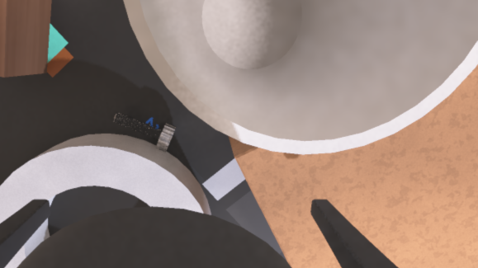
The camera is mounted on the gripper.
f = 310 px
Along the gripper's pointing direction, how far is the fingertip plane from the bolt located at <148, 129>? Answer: 1.7 inches
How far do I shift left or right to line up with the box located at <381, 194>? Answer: right: 3.4 inches
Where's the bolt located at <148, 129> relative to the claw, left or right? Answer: left
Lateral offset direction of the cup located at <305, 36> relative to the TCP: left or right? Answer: right
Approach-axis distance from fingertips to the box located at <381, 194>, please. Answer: 0.5 inches
